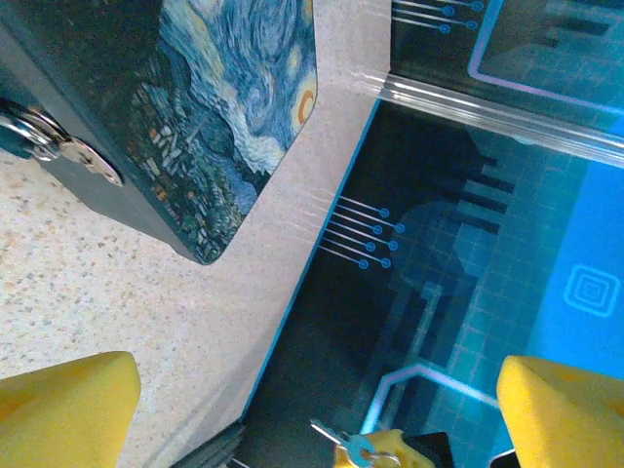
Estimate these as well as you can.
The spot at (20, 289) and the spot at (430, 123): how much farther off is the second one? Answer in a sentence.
In this image, the spot at (430, 123) is behind the spot at (20, 289) by roughly 597 millimeters.
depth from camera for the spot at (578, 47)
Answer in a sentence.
The spot at (578, 47) lies at roughly 545 millimeters from the camera.
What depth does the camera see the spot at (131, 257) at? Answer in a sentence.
From the look of it, the spot at (131, 257) is 245 millimeters from the camera.
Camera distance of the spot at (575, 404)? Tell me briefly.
The spot at (575, 404) is at a depth of 67 millimeters.
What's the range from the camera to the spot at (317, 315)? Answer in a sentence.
From the look of it, the spot at (317, 315) is 727 millimeters from the camera.
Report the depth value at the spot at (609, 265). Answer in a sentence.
The camera sees the spot at (609, 265) at a depth of 655 millimeters.
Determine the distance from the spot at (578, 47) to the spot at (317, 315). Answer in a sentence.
A straight line from the spot at (578, 47) to the spot at (317, 315) would be 597 millimeters long.
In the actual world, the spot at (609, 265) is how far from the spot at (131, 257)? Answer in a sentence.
The distance of the spot at (609, 265) from the spot at (131, 257) is about 759 millimeters.
